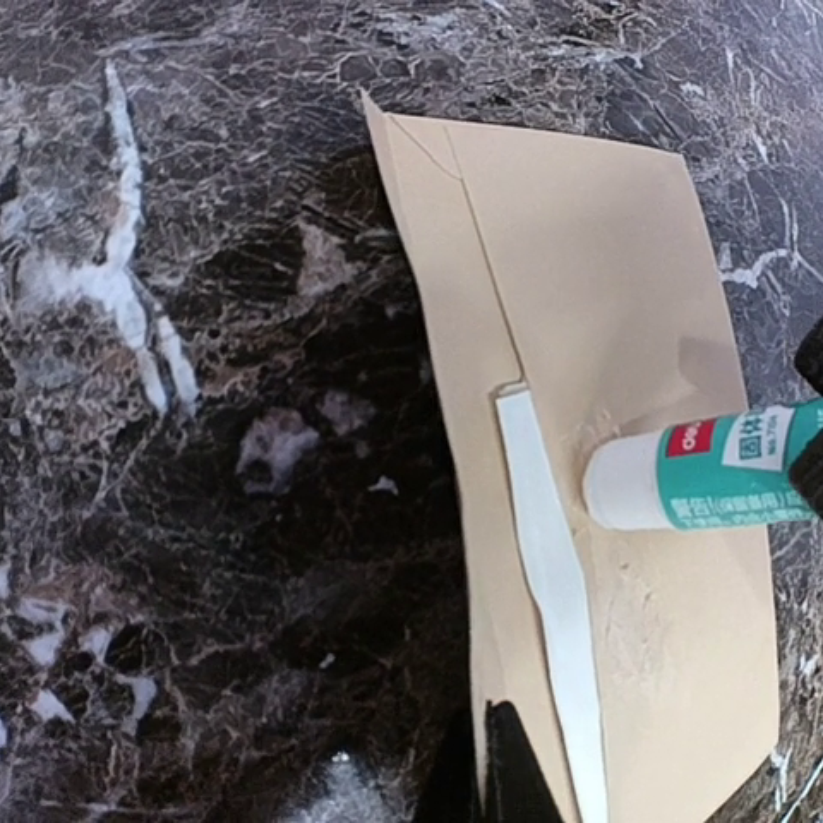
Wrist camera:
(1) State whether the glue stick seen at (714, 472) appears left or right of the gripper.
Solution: Right.
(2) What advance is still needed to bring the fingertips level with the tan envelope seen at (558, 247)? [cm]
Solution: 8.0 cm.
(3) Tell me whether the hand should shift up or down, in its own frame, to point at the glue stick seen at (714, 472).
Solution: Up.
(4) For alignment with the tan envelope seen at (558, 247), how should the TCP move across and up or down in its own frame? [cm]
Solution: Right 1.8 cm, then up 6.8 cm.
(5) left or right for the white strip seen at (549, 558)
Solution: Right.
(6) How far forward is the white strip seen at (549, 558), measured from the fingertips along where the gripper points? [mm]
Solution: 41 mm.
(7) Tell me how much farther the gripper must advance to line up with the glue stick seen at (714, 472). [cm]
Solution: 3.0 cm.
